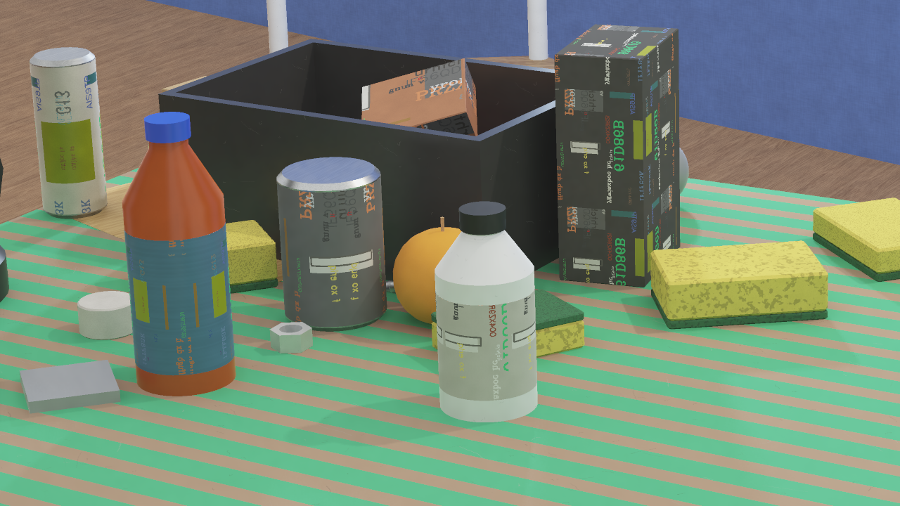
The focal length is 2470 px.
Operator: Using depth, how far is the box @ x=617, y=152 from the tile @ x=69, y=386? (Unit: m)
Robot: 0.43 m
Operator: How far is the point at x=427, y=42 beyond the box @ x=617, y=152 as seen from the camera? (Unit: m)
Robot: 3.70 m
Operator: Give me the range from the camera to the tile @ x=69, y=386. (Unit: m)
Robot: 1.65 m
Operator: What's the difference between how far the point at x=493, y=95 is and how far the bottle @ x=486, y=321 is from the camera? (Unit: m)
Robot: 0.42 m
